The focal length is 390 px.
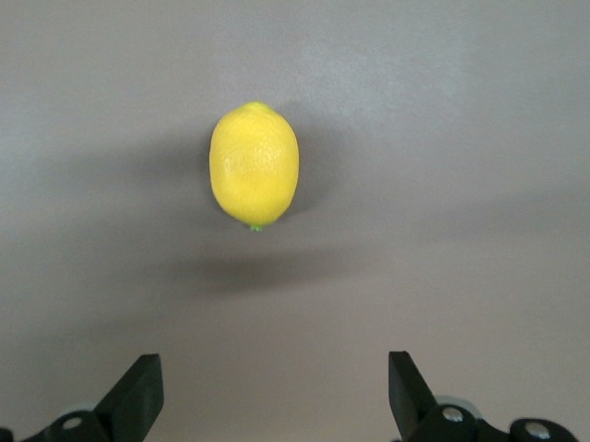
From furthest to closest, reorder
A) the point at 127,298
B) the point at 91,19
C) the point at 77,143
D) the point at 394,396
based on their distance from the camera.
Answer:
the point at 127,298 → the point at 77,143 → the point at 91,19 → the point at 394,396

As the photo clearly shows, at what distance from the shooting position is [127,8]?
0.286 metres

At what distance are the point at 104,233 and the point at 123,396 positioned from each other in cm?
24.0

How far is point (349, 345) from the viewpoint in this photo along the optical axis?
0.356 meters

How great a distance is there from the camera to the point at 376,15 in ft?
0.947

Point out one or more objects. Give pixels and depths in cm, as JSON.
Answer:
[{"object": "lemon", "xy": [254, 163], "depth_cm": 25.2}]

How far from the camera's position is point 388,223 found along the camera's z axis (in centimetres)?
32.9

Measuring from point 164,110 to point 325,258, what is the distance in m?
0.179

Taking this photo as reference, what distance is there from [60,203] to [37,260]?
0.185 feet

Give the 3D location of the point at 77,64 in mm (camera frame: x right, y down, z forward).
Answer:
(-167, -120, 295)

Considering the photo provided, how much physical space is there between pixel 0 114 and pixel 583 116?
46.8 cm

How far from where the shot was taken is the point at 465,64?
11.73 inches

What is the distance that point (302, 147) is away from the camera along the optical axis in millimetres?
313

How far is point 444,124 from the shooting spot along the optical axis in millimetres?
309

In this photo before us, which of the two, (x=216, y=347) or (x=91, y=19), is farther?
(x=216, y=347)

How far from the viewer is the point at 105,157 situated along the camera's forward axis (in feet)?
1.025

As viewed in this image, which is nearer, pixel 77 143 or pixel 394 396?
pixel 394 396

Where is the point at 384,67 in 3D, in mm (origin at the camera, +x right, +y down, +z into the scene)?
(70, -120, 298)
